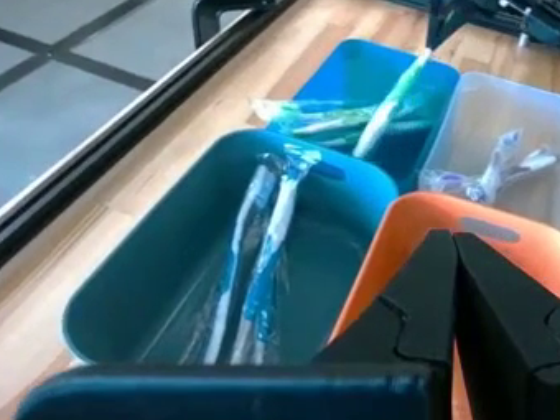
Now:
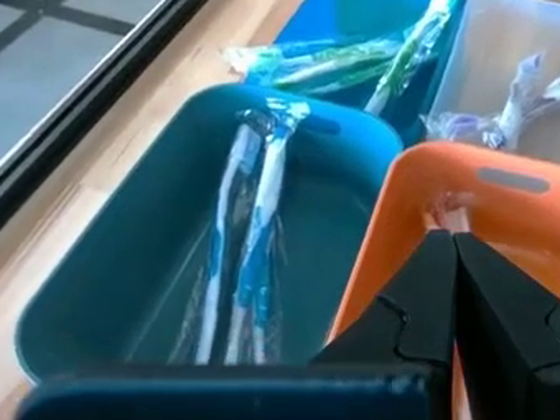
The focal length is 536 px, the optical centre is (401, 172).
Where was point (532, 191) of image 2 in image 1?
[506, 241]
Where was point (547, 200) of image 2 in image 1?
[518, 249]
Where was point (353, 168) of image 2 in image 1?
[352, 212]
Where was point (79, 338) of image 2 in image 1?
[106, 332]
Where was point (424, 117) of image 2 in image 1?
[417, 171]
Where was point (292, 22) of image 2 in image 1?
[308, 83]
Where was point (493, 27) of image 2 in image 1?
[480, 104]
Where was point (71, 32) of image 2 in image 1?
[77, 77]
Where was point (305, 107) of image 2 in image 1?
[317, 154]
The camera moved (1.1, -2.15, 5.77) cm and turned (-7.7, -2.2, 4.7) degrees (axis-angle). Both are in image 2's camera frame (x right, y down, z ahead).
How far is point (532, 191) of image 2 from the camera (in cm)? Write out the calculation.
Same point in image 1: (506, 241)
Lens distortion: small
Without the rotation = (506, 241) rotated by (7.7, 2.2, -4.7) degrees = (529, 159)
Disparity in y = 159 - 191 = -32 px
Pixels from centre = 159 - 172 = -13 px
Depth = (focal length * move down - pixels from centre * move ahead) / disparity = (536 * (-2.15) - (-13) * 5.77) / (-32) = (-1152.4 - (-75.01)) / (-32) = -1077.39 / (-32) = 33.7 cm
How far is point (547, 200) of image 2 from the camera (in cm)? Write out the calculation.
Same point in image 1: (518, 249)
Lens distortion: small
Without the rotation = (518, 249) rotated by (7.7, 2.2, -4.7) degrees = (542, 166)
Disparity in y = 166 - 200 = -34 px
Pixels from centre = 166 - 172 = -6 px
Depth = (focal length * move down - pixels from centre * move ahead) / disparity = (536 * (-2.15) - (-6) * 5.77) / (-34) = (-1152.4 - (-34.62)) / (-34) = -1117.78 / (-34) = 32.9 cm
